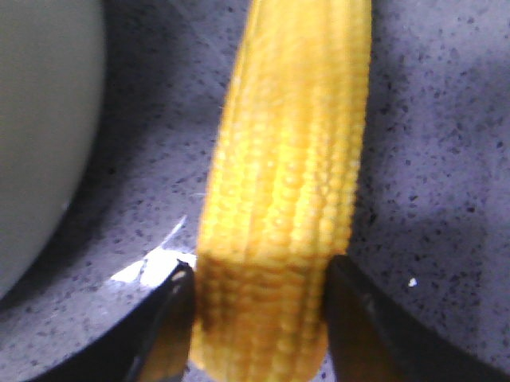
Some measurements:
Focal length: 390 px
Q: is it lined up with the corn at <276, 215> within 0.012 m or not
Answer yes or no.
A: no
